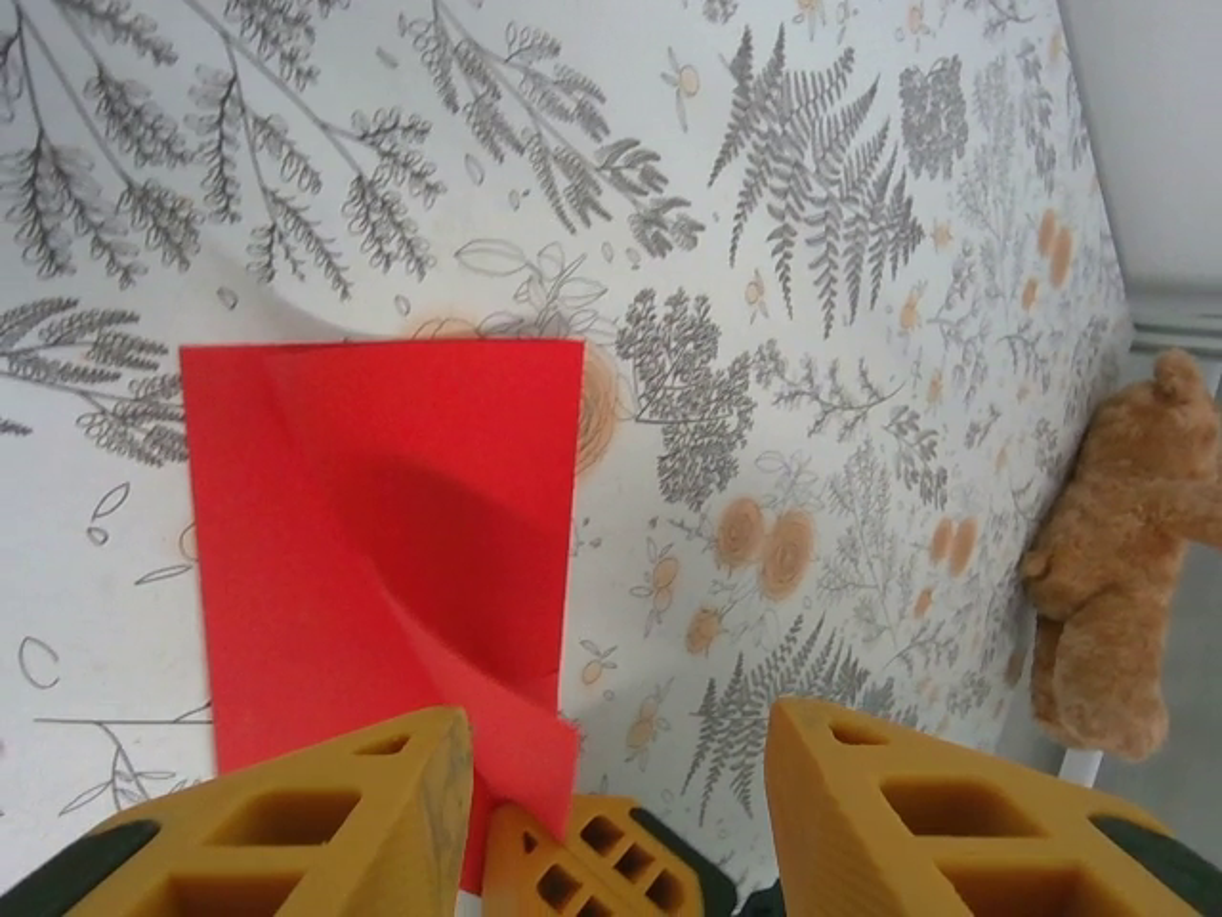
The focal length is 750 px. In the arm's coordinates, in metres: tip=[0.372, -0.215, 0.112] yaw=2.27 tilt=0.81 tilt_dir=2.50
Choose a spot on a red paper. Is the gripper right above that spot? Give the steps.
Red paper: pixel (384, 554)
Where the gripper would land: (288, 538)
Error right in the picture: about 0.021 m
Error up in the picture: about -0.010 m
Picture right, in the arm's axes = (cos(yaw), sin(yaw)) = (cos(2.27), sin(2.27)) = (-0.644, 0.765)
Picture up, in the arm's axes = (-sin(yaw), cos(yaw)) = (-0.765, -0.644)
Move = error right * picture right + error up * picture up = 0.021 * (-0.644, 0.765) + (-0.010) * (-0.765, -0.644) = (-0.006, 0.023) m
Goal = tip + move = (0.372, -0.215) + (-0.006, 0.023) = (0.366, -0.192) m
Distance to move = sqrt((-0.006)^2 + 0.023^2) = 0.024 m
Lined up (within 0.02 m)? 0.024 >= 0.02, so no
